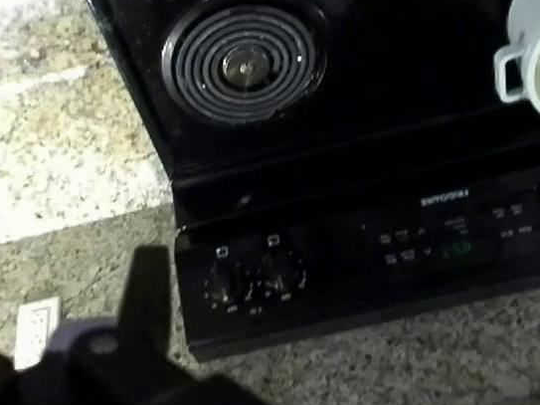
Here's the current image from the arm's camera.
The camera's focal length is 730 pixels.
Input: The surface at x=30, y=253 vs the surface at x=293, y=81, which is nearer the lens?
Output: The surface at x=293, y=81, it seems.
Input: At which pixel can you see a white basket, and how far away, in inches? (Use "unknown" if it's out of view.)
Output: unknown
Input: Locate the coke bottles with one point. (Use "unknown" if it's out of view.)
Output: unknown
